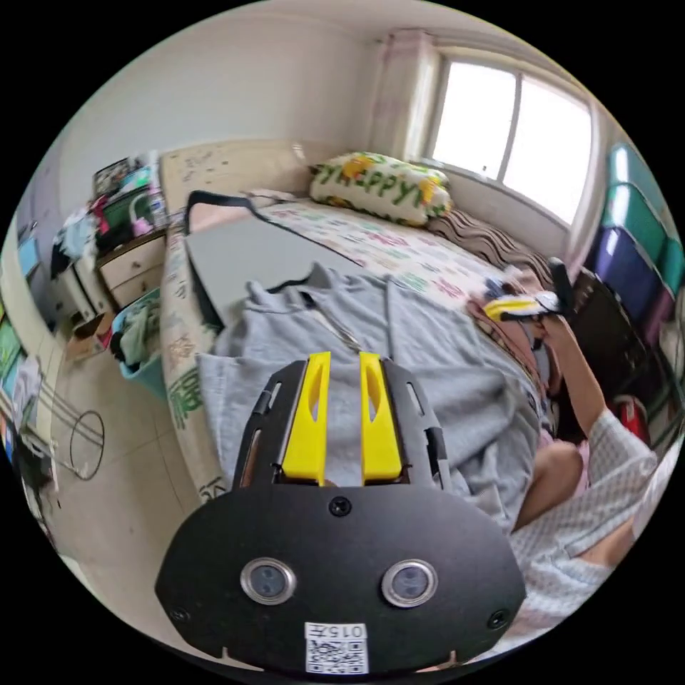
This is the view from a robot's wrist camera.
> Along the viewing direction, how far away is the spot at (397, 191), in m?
around 1.288 meters
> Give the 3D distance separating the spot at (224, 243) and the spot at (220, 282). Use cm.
around 44.1 centimeters
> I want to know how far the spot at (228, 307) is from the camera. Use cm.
around 48.4 centimeters
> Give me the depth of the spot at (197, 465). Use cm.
around 25.8 centimeters
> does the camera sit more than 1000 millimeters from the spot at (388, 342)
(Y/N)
N
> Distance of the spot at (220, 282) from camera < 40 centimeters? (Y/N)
N
